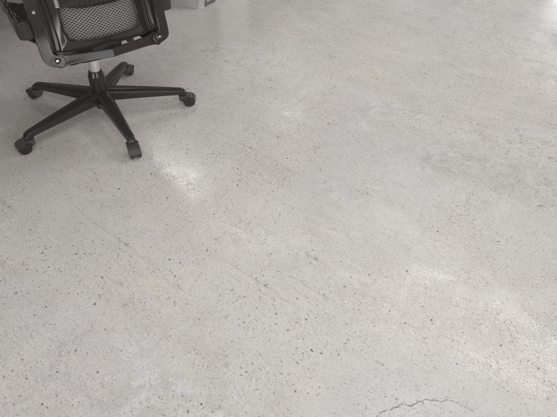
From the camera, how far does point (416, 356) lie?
1463 mm

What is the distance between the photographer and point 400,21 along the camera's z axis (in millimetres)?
3231

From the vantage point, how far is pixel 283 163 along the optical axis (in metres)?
2.10

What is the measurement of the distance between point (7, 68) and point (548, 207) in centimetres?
262

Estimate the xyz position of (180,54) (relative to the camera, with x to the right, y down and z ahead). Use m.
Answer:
(-0.54, -0.85, 2.80)

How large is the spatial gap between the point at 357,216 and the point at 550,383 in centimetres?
79

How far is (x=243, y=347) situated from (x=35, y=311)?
63 centimetres

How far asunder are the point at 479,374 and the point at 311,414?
19.0 inches

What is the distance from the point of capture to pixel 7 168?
2037 mm

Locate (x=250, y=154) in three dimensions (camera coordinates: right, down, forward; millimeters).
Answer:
(-118, -225, 2141)

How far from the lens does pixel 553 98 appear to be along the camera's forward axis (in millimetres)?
2552

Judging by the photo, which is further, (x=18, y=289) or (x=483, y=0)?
(x=483, y=0)

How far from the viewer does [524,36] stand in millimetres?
3109

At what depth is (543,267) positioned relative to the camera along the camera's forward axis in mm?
1718

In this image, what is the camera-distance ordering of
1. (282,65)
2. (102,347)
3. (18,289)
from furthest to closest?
(282,65)
(18,289)
(102,347)

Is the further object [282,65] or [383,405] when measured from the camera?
[282,65]

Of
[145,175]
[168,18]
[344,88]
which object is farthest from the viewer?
[168,18]

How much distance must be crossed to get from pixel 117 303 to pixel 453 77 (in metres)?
2.06

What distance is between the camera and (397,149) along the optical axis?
219 centimetres

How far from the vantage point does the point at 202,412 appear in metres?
1.33

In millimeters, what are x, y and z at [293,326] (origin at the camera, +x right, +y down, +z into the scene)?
(45, 348, 1525)

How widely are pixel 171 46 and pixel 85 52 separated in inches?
43.5

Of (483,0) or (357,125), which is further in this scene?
(483,0)
